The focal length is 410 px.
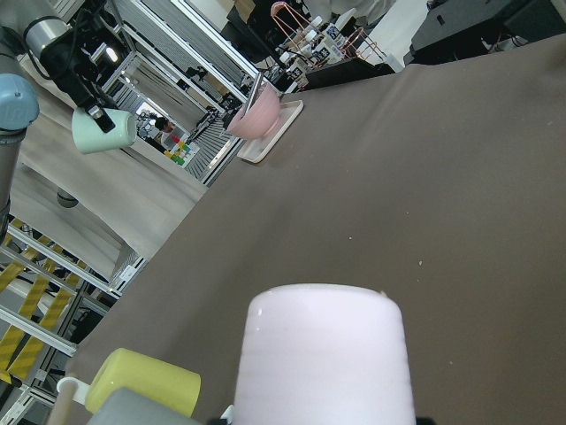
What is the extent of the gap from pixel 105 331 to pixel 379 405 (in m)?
1.375

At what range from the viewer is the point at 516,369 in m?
0.256

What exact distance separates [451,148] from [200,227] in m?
0.854

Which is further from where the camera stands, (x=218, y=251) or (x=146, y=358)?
(x=218, y=251)

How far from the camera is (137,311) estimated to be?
114.6 cm

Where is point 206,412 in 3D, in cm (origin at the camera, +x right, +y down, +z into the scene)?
(-9.8, 25.4, 51.6)

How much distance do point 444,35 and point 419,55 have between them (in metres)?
0.056

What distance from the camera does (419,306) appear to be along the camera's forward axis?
1.153ft

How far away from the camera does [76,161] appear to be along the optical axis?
187.6 centimetres

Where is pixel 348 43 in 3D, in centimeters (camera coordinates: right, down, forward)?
(18.1, -47.6, 116.3)

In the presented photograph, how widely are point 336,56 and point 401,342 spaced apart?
1.073 metres

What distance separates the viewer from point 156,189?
1.958 m

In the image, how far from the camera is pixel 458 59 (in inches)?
24.52

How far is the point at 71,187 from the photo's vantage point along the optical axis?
1881 millimetres

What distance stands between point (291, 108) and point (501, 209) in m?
0.940

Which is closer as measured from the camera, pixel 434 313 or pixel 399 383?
pixel 399 383

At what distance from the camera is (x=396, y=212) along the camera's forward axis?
0.468 metres

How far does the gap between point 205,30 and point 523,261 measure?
1.295 metres

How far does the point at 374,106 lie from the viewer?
0.724 metres

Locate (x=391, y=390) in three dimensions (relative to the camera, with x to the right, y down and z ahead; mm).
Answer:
(29, 49, 112)

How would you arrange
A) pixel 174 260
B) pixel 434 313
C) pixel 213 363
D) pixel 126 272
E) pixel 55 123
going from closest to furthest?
pixel 434 313 < pixel 213 363 < pixel 174 260 < pixel 55 123 < pixel 126 272

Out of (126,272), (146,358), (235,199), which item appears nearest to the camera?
(146,358)
